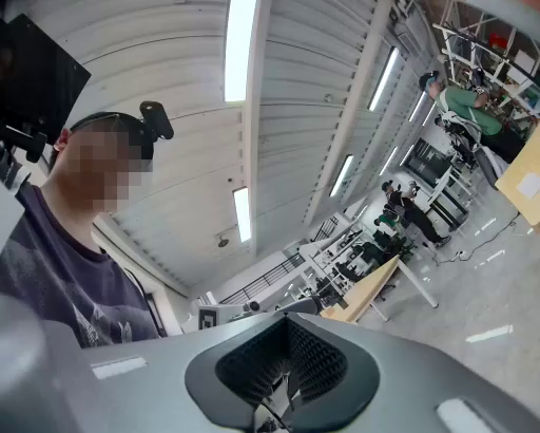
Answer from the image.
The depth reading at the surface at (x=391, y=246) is 3.47m.
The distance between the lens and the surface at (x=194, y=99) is 1.28m.
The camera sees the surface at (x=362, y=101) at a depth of 2.43m.
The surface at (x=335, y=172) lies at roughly 3.48m from the camera.
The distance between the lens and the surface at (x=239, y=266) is 4.03m.
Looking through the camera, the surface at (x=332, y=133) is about 2.69m away.
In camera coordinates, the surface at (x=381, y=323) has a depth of 1.72m.
